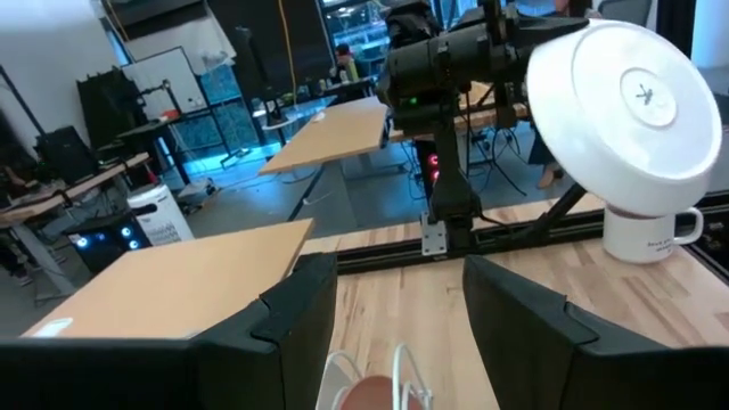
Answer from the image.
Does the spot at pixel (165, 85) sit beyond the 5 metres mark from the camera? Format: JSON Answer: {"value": false}
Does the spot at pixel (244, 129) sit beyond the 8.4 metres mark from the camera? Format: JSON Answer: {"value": false}
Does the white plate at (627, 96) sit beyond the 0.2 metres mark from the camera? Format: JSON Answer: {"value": true}
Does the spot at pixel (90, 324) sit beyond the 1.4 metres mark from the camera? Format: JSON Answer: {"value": false}
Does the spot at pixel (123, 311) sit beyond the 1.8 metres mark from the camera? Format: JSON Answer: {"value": false}
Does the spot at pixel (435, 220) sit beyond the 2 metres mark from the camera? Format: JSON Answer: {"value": false}
